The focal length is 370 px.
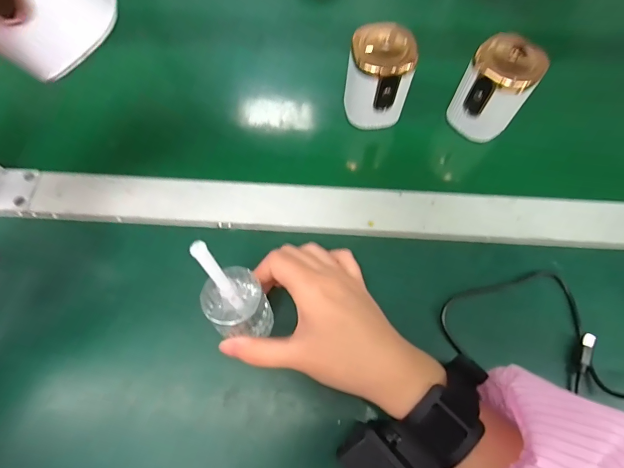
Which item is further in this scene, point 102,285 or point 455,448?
point 102,285

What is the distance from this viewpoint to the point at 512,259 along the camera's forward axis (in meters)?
0.303

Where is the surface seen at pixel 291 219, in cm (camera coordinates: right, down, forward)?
(-1.8, -1.3, 32.2)

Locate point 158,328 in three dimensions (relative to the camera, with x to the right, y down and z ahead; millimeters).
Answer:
(-122, 75, 291)

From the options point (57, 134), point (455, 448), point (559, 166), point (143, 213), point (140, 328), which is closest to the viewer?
point (455, 448)

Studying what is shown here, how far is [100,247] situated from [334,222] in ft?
0.673

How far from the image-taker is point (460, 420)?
0.203 meters

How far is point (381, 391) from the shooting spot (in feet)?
0.712

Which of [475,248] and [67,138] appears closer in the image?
[475,248]

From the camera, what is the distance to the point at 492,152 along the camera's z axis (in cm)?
64.4

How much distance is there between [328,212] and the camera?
323 millimetres

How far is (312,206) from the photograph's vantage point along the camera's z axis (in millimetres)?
325

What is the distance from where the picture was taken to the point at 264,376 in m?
0.271

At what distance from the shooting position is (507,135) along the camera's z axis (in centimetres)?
62.6

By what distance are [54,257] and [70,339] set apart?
0.238 ft

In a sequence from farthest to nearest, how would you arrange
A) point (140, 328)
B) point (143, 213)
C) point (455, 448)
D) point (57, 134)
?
point (57, 134) → point (143, 213) → point (140, 328) → point (455, 448)

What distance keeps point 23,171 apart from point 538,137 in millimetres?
690

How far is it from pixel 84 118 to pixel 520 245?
18.27 inches

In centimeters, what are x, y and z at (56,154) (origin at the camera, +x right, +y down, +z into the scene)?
(-27.1, -8.4, 38.9)

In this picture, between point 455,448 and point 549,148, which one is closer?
point 455,448

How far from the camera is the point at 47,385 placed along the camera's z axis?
27.8 cm

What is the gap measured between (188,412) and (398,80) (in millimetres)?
307

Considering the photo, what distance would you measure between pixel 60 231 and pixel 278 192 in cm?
19.3
